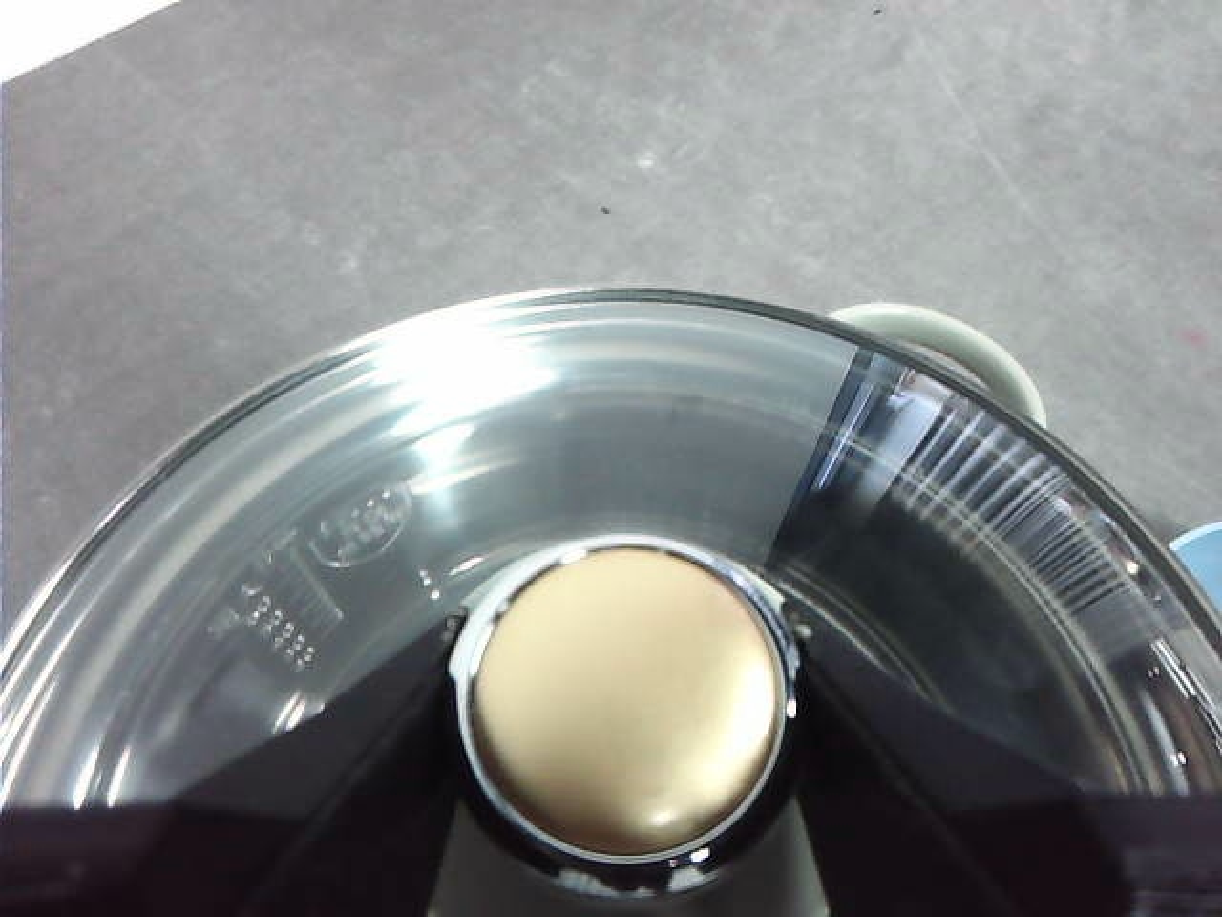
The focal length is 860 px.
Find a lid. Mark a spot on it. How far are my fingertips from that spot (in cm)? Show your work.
Where the fingertips would meet: pixel (624, 634), depth ≈ 13.3 cm
Lid: pixel (333, 524), depth ≈ 18.1 cm
Ahead = object depth - fingertip depth = 18.1 - 13.3 = 4.8 cm
Right of the fingertips ≈ -6.1 cm
Down from the fingertips ≈ -1.3 cm
Total distance = √(ahead² + right² + down²) = √(4.8² + (-6.1)² + (-1.3)²) = 7.9 cm
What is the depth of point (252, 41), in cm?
48.8
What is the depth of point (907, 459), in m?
0.179
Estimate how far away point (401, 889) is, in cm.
9.7
